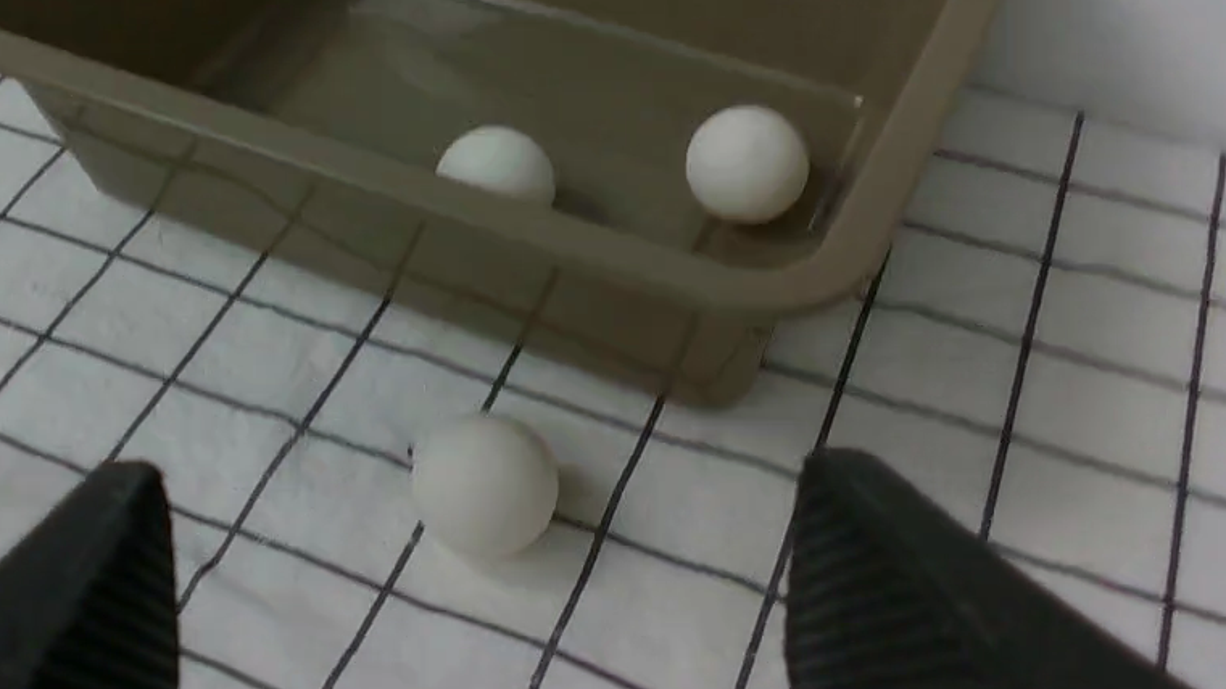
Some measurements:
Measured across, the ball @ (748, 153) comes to 0.039 meters.
